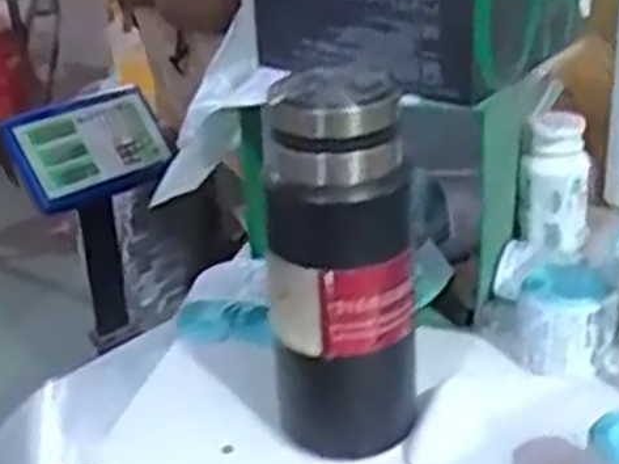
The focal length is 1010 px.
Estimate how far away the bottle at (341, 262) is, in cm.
55.1
